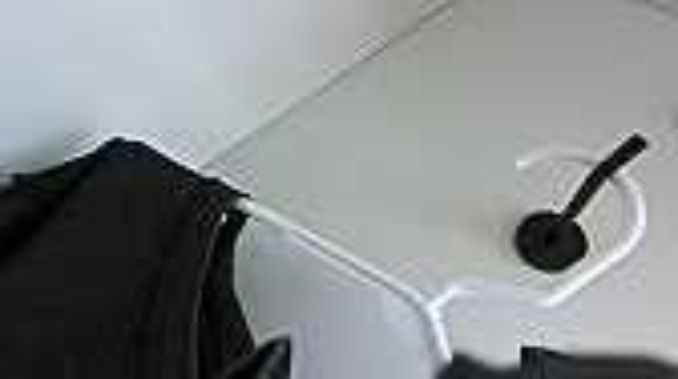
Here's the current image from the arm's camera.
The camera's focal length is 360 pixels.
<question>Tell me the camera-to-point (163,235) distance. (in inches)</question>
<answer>8.9 inches</answer>
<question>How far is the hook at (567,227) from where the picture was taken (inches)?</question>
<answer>9.5 inches</answer>
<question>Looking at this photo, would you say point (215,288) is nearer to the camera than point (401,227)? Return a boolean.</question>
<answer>true</answer>
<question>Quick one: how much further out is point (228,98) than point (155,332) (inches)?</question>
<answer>6.3 inches</answer>
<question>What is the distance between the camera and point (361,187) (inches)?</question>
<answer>13.2 inches</answer>
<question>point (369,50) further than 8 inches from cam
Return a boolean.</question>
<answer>true</answer>
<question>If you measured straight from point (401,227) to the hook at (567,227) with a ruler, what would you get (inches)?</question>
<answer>4.7 inches</answer>
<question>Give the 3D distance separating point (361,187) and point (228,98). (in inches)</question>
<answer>6.2 inches</answer>
